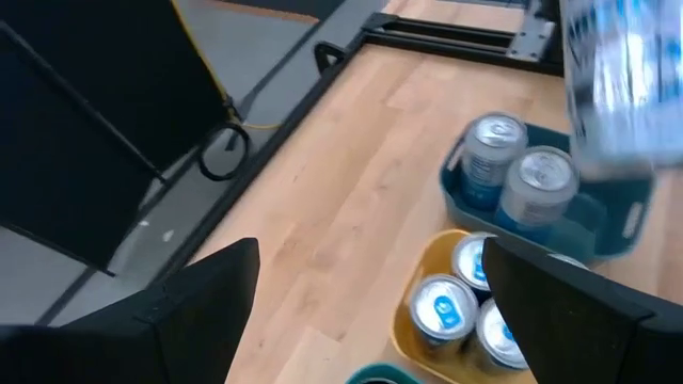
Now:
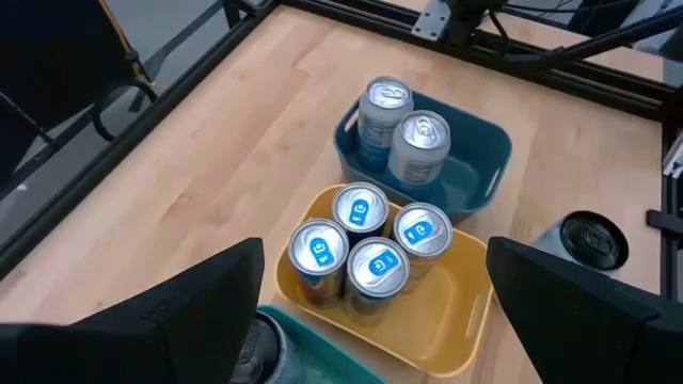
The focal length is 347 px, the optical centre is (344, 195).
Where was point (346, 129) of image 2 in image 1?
[450, 168]
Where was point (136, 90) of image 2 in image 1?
[230, 131]
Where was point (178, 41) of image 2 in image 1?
[265, 83]
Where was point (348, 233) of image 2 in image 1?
[475, 291]
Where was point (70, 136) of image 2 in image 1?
[179, 175]
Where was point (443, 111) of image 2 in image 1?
[559, 141]
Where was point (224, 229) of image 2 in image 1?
[330, 275]
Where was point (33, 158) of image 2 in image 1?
[152, 197]
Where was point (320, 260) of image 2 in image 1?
[447, 322]
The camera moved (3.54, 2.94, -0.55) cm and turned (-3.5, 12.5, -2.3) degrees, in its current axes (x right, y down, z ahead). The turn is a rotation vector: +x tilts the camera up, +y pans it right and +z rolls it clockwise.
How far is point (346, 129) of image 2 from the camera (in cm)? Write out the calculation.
Same point in image 1: (450, 168)
Lens distortion: small
With the camera's turn undone = (450, 168) rotated by (3.5, -12.5, 2.3) degrees = (373, 151)
Shift in x = 373 - 346 = 27 px
Pixels from centre = 373 - 344 = 29 px
Depth = (focal length * move right - pixels from centre * move ahead) / shift = (347 * 3.54 - 29 * (-0.55)) / 27 = (1228.38 - (-15.95)) / 27 = 1244.33 / 27 = 46.1 cm
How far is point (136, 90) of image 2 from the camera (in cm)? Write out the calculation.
Same point in image 1: (230, 131)
Lens distortion: small
With the camera's turn undone = (230, 131) rotated by (3.5, -12.5, 2.3) degrees = (139, 94)
Shift in y = 94 - 90 = 4 px, too small to triangulate
Estimated depth: about 173.0 cm
